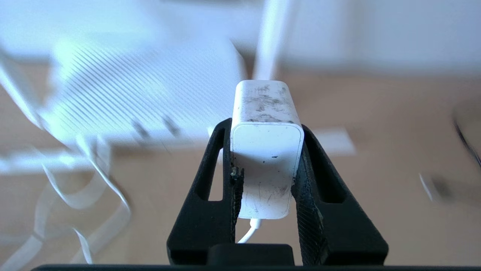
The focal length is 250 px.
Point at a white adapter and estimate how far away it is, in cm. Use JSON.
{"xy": [266, 150], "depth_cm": 10.3}
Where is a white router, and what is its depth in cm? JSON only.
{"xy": [142, 98], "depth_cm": 26.2}
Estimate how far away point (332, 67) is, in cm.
35.1
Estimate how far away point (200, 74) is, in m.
0.281
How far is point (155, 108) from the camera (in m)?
0.259
